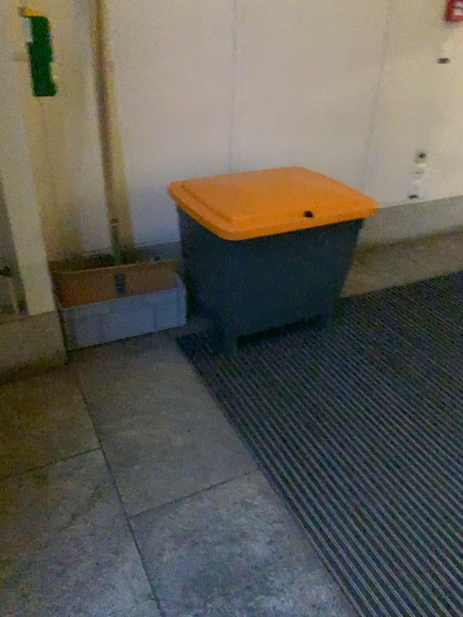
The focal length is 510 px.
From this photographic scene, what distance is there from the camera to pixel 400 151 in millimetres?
3170

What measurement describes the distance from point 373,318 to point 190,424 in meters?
1.24

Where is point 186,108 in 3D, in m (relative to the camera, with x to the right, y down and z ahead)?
(-0.22, -0.93, 2.47)

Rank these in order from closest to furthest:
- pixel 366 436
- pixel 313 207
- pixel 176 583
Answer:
1. pixel 176 583
2. pixel 366 436
3. pixel 313 207

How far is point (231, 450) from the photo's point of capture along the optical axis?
1907mm

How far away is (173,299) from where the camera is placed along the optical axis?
2.52 m

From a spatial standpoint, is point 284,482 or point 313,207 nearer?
point 284,482

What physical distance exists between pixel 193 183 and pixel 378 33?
4.33 feet

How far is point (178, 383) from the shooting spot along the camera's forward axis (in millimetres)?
2234

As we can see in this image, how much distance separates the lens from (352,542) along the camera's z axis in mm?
1587

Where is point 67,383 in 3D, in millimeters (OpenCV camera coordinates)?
(-699, 349, 2193)

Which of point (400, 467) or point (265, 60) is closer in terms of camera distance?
point (400, 467)

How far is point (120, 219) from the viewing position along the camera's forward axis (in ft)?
7.94

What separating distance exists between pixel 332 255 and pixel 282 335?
0.49 metres

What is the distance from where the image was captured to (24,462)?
5.96 ft

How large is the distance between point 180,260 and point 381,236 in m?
1.56

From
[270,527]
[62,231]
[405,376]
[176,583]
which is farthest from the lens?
[62,231]

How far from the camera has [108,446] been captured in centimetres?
190

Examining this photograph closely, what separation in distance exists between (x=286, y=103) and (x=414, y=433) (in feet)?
5.75

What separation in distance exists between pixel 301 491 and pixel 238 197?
1.20 metres

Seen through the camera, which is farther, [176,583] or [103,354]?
[103,354]

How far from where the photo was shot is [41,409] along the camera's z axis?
80.7 inches

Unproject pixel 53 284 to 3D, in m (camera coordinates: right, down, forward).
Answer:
(-0.76, -0.07, 2.19)
